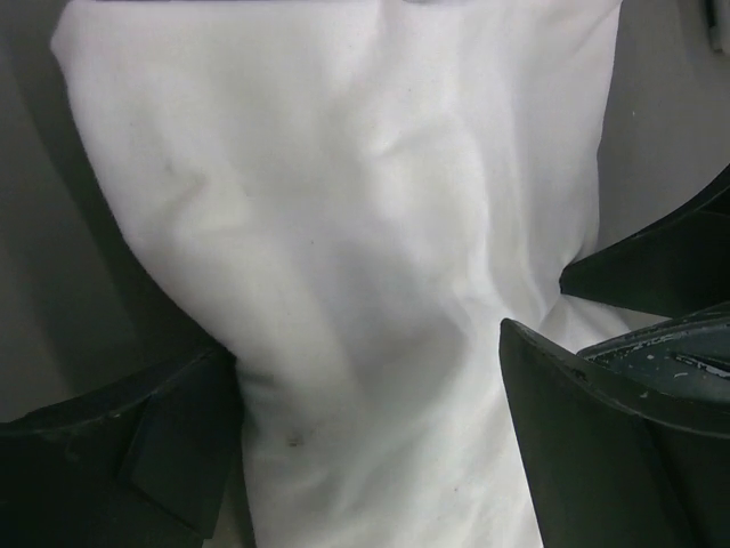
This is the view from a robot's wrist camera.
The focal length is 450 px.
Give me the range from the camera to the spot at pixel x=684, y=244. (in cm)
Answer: 22.3 cm
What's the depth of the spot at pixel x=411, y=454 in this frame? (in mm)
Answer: 151 mm
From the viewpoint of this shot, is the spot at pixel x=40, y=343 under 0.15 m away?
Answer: Yes
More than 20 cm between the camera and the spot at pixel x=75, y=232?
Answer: No
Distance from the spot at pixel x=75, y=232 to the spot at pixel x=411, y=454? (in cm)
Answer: 12.4 cm
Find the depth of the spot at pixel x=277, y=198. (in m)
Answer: 0.127 m
